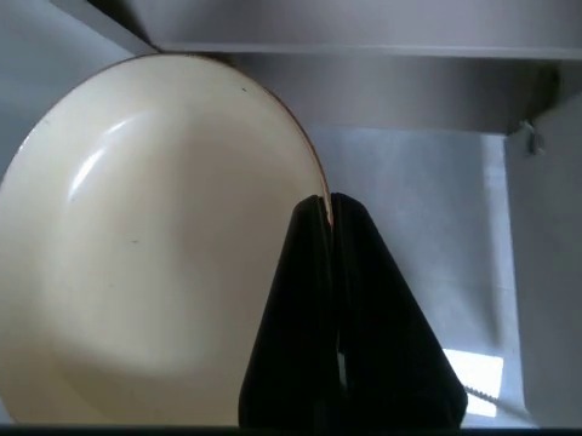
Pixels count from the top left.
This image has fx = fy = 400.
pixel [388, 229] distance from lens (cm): 71.4
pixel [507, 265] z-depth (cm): 66.5
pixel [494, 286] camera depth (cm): 67.4
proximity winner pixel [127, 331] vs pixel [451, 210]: pixel [127, 331]
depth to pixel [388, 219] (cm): 71.4
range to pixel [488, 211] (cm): 66.2
